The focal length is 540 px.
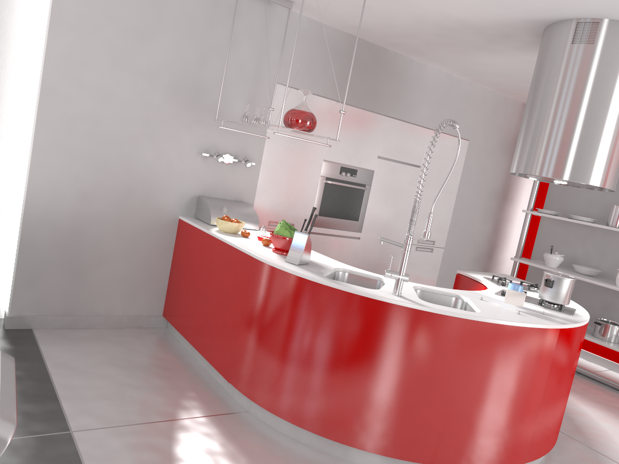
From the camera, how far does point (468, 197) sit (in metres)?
5.83

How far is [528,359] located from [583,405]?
2.04 metres

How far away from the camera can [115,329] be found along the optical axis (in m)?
3.91

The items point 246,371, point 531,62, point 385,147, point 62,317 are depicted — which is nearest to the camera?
point 246,371

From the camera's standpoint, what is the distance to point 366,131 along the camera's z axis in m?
4.87

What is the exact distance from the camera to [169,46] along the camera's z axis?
3749 mm

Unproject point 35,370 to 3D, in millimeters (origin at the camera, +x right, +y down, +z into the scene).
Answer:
(-1557, 786, 3051)

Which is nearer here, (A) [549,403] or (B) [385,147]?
(A) [549,403]

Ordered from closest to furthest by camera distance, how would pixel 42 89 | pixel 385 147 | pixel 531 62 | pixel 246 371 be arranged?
pixel 246 371 < pixel 42 89 < pixel 531 62 < pixel 385 147

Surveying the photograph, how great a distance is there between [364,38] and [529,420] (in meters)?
3.29

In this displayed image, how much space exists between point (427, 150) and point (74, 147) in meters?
3.28

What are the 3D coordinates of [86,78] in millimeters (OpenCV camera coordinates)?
(-1458, -1000, 3499)

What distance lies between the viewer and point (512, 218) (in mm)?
6344

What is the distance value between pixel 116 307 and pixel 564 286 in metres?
3.03

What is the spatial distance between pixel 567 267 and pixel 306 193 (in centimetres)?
304

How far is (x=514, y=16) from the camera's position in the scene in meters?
3.36

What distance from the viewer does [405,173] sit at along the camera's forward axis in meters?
5.24

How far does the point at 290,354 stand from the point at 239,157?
192cm

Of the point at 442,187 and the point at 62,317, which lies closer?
the point at 442,187

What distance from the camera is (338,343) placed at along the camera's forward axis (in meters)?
2.69

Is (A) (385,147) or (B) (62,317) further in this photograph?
(A) (385,147)

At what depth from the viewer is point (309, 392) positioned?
2.77 meters

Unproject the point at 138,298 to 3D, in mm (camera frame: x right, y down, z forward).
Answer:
(-1276, 495, 4007)
